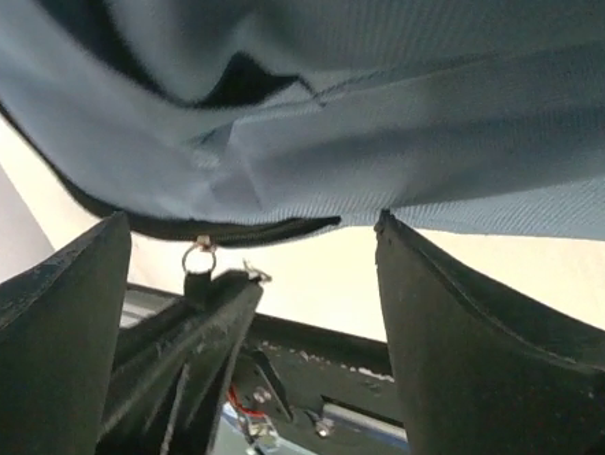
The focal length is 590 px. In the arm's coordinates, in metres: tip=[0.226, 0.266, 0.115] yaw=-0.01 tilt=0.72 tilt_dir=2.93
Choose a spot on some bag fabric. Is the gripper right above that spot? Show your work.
Bag fabric: at (494, 36)
Going straight down, the gripper lands at: (304, 179)
Offset right in the picture: about 0.035 m
Offset up in the picture: about 0.057 m
Picture right, in the arm's axes = (cos(yaw), sin(yaw)) = (cos(-0.01), sin(-0.01)) = (1.000, -0.010)
Picture up, in the arm's axes = (-sin(yaw), cos(yaw)) = (0.010, 1.000)
Move = offset right * picture right + offset up * picture up = 0.035 * (1.000, -0.010) + 0.057 * (0.010, 1.000) = (0.036, 0.057) m
Goal = tip + move = (0.226, 0.266) + (0.036, 0.057) = (0.262, 0.323) m
Length of the move = sqrt(0.036^2 + 0.057^2) = 0.067 m
Lined up (within 0.02 m)? 0.067 >= 0.02, so no
